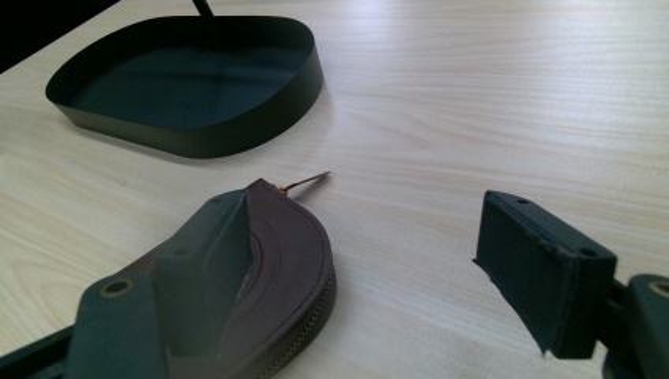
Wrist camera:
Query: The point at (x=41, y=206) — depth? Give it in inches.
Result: 10.3 inches
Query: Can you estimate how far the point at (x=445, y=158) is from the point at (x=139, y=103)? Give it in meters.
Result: 0.290 meters
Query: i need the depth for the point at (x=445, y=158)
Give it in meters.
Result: 0.204 meters
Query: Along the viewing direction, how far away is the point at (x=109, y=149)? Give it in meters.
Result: 0.291 meters
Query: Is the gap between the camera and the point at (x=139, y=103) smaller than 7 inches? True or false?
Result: False
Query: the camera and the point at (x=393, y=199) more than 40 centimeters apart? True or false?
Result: False
